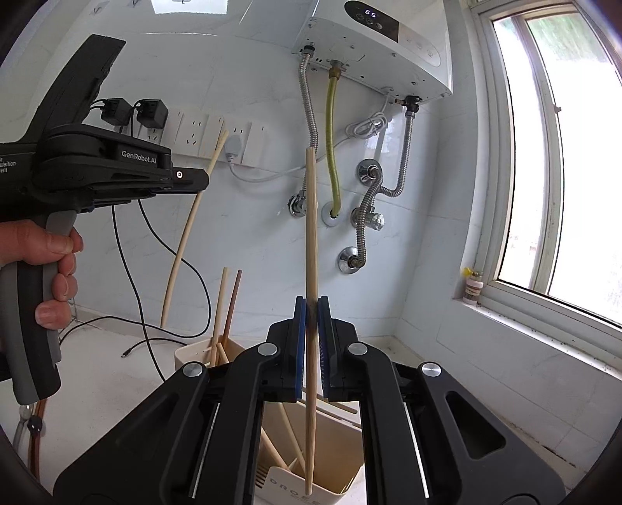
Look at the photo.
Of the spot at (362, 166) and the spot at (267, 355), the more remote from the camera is the spot at (362, 166).
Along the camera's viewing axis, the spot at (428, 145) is 57 centimeters out.
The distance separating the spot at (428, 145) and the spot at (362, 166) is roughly 25 centimeters.
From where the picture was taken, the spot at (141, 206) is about 38 centimeters away.
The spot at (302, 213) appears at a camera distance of 48 centimeters.
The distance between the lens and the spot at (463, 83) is 46 centimeters.
